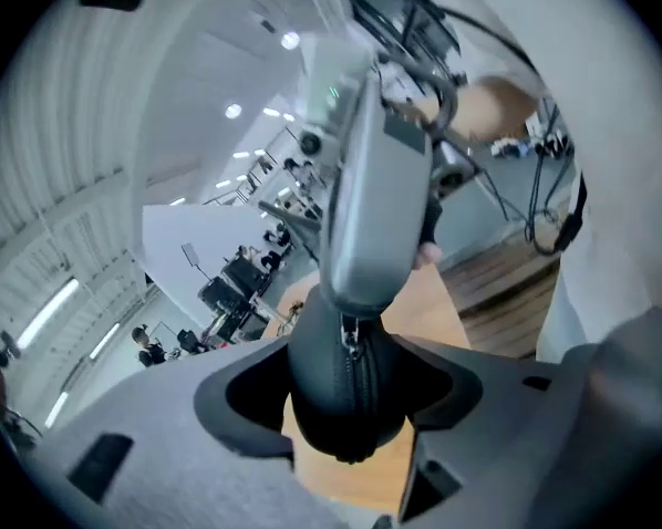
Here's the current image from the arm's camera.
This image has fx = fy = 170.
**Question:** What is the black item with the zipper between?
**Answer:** The jaws of your gripper

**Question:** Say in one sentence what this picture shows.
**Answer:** A fisheye view from your wrist shows your grey gripper around a black zippered item, with a grey device behind it and a large bright room in the background.

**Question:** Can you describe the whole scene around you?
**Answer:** You are in a large, bright indoor space with a white ribbed ceiling, strip lights, and people and equipment in the background. Close in front of you, a black zippered item sits between your grey jaws above a light wooden surface, with a rounded grey device just beyond it. Someone's arm and several dark cables can be seen towards the upper right.

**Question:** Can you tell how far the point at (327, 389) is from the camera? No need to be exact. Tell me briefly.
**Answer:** Roughly 61 millimetres from the viewpoint.

